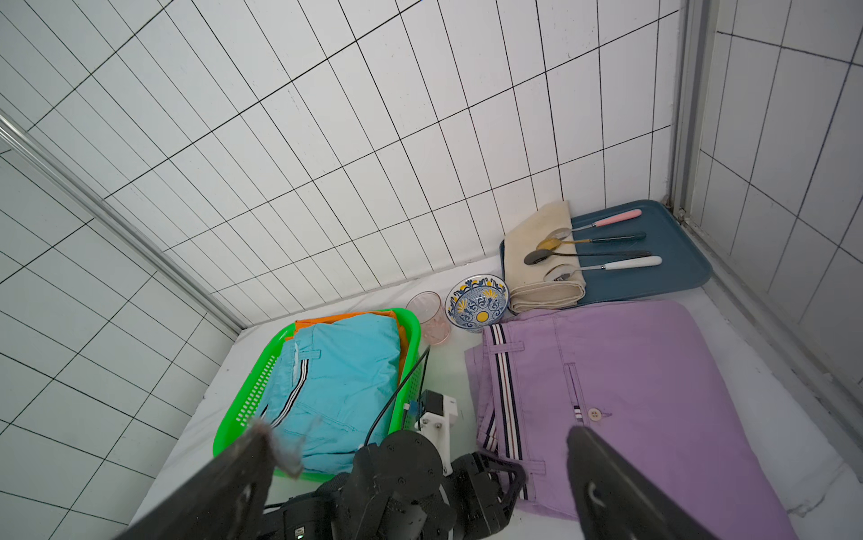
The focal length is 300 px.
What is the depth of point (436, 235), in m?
0.70
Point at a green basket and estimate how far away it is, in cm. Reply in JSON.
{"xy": [241, 411], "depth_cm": 55.6}
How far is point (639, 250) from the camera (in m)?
0.53
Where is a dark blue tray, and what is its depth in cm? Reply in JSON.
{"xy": [684, 271], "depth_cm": 47.1}
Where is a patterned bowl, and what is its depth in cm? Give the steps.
Location: (478, 299)
Opposite edges: (449, 319), (505, 285)
Span in pixels = √((505 - 449)² + (319 - 285)²) = 66 px
Real span ≈ 12.0 cm
Depth = focal length × real span / span in pixels = 300 × 12.0 / 66 = 54.5 cm
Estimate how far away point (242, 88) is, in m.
0.54
